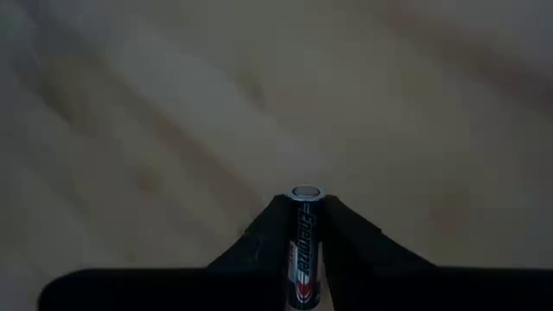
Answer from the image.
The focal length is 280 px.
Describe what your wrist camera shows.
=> A dark Energizer battery sits between black gripper fingers at the bottom of the view, in front of a dim, blurry, light brown surface with darker streaks and spots.
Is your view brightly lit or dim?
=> Dim
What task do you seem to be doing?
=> I seem to be gripping or handling an Energizer battery with my gripper.
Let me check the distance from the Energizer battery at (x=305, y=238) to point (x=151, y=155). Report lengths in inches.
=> 5.3 inches
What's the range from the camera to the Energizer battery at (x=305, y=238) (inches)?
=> 3.8 inches
